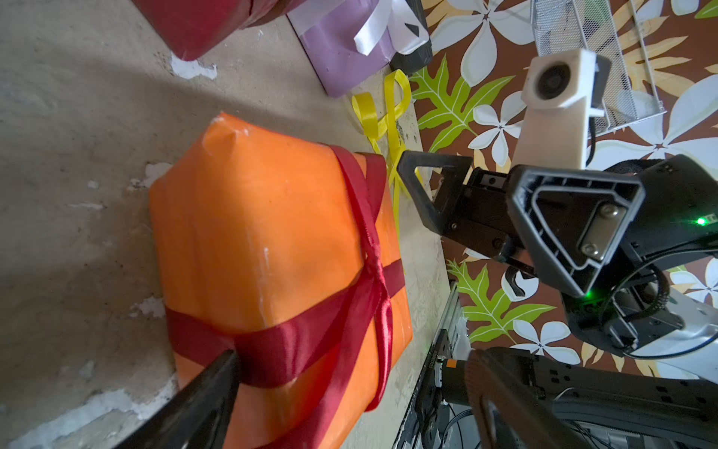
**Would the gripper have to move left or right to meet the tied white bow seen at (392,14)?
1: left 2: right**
2

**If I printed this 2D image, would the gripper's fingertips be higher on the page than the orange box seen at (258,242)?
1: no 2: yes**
1

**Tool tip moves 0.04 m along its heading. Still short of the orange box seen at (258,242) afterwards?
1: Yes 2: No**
2

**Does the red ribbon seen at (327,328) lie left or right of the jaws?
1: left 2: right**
1

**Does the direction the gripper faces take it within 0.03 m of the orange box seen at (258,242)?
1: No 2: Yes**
1

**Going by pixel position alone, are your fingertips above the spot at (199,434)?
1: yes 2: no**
1

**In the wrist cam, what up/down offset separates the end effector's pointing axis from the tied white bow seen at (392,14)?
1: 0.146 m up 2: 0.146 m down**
1

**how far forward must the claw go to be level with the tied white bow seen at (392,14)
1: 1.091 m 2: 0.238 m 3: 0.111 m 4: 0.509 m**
2

